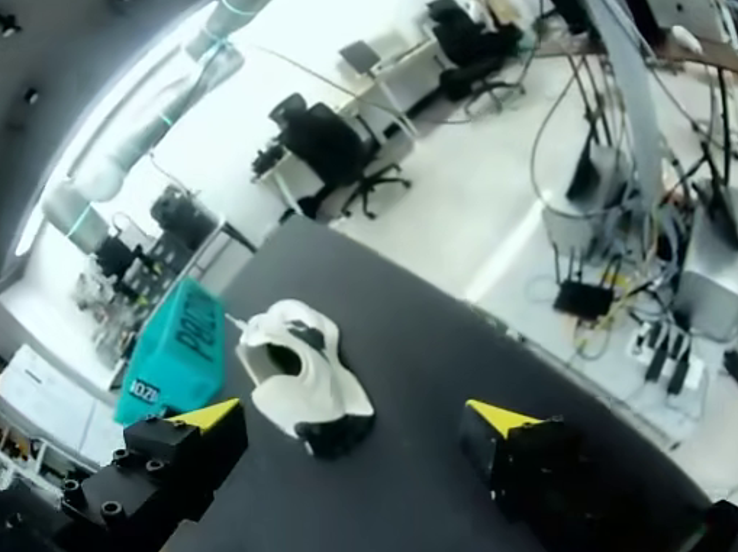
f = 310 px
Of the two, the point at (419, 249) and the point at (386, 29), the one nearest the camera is the point at (419, 249).
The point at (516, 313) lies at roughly 1.01 metres from the camera.
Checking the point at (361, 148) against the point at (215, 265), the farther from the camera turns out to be the point at (215, 265).
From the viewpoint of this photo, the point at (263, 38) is 2.41 metres away.
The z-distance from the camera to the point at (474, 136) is 2.21 metres.
